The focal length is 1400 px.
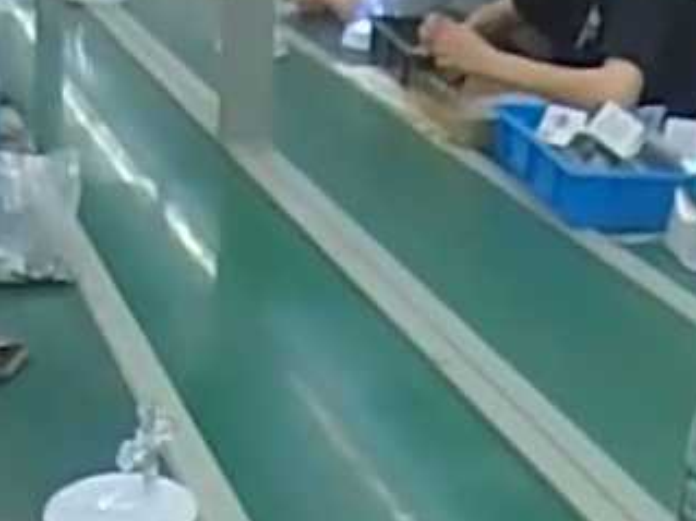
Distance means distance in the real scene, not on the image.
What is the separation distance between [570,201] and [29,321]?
2.766 ft

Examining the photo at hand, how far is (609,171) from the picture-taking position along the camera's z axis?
2078 mm

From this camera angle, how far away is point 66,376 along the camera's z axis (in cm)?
172.2

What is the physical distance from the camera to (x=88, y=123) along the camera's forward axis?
2569 millimetres

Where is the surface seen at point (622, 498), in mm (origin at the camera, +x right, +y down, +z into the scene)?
(257, 222, 1297)

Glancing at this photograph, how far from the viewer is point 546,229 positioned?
2243 millimetres

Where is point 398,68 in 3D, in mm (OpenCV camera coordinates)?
(97, -367, 2680)

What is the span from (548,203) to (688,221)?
11.09 inches

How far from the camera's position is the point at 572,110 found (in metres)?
2.191

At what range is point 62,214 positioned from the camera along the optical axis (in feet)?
6.107

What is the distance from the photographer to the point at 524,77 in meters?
2.364

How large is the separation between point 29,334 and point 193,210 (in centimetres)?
51.5

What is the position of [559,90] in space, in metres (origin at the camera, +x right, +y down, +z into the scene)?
(0.350, -0.281, 2.306)

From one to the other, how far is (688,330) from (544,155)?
0.371 meters

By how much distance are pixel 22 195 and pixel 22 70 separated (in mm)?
852

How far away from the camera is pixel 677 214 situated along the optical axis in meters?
1.913

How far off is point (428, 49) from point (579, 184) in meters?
0.601

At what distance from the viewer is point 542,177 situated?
2.177 m
